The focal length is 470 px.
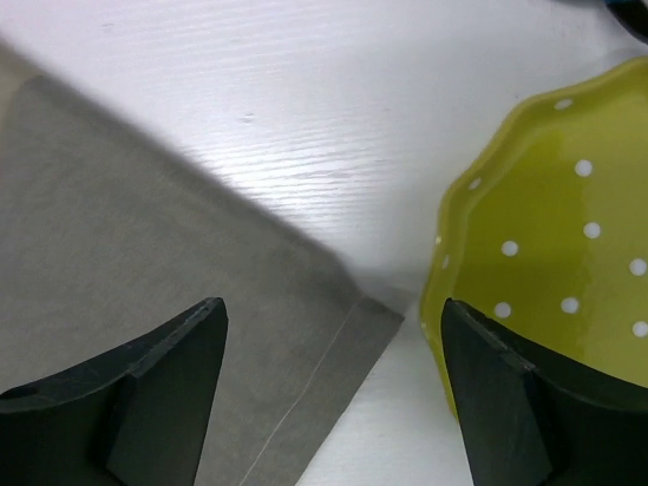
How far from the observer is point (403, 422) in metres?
0.229

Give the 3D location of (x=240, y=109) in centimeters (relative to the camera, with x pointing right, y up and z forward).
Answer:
(-4.1, 6.5, 22.6)

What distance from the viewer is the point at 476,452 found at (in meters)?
0.112

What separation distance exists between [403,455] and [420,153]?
0.149 meters

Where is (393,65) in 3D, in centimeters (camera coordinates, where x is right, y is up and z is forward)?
(3.3, 8.3, 21.6)

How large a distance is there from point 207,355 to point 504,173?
15.0cm

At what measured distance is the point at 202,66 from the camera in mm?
226

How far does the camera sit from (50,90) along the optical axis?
233mm

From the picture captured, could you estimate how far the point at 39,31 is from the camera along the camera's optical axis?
23.3cm

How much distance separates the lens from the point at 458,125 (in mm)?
215

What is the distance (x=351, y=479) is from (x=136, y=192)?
0.181 metres

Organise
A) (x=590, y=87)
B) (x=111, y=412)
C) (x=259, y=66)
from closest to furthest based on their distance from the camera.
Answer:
(x=111, y=412) < (x=590, y=87) < (x=259, y=66)

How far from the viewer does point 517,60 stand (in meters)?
0.210

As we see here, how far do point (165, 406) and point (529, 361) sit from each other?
7.6 centimetres

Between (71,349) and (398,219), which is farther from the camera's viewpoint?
(71,349)

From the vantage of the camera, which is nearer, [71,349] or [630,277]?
[630,277]

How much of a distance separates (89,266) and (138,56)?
0.109 m

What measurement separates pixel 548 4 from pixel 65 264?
10.45 inches

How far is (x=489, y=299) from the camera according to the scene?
21.1 cm

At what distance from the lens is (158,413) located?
0.096 meters

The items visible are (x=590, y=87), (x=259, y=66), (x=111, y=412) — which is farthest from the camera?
(x=259, y=66)

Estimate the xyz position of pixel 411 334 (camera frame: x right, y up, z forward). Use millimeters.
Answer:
(42, -44, 225)

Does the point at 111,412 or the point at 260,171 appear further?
the point at 260,171
